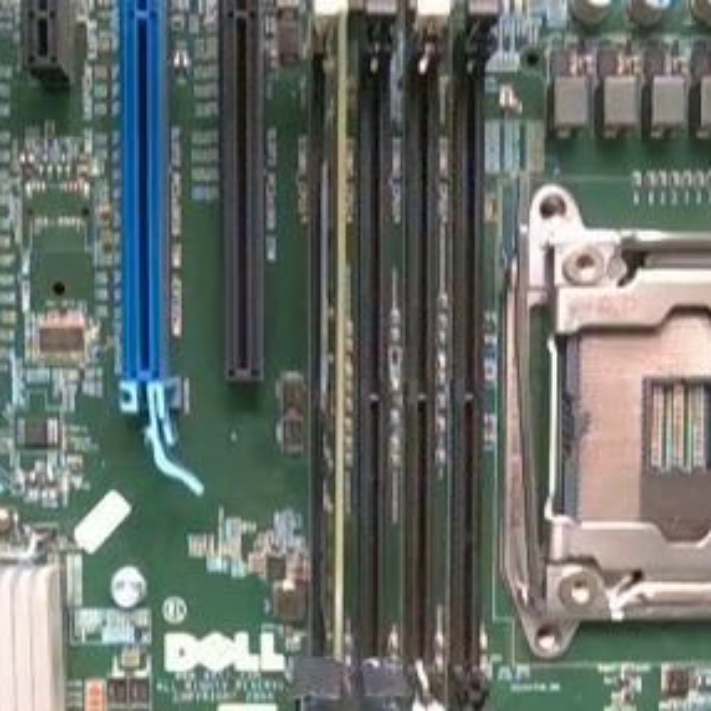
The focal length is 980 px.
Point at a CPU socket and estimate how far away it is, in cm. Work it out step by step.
Pixel: (684, 458)
Edge pixels: (679, 234), (679, 620)
Apparent size = 620 - 234 = 386 px
Real size ≈ 8.4 cm
Depth = focal length · real size / apparent size = 980 · 8.4 / 386 = 21.3 cm
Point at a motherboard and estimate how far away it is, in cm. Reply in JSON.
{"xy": [336, 177], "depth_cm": 20.8}
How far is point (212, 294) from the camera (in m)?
0.213
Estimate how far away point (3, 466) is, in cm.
21.5
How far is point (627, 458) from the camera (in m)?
0.213
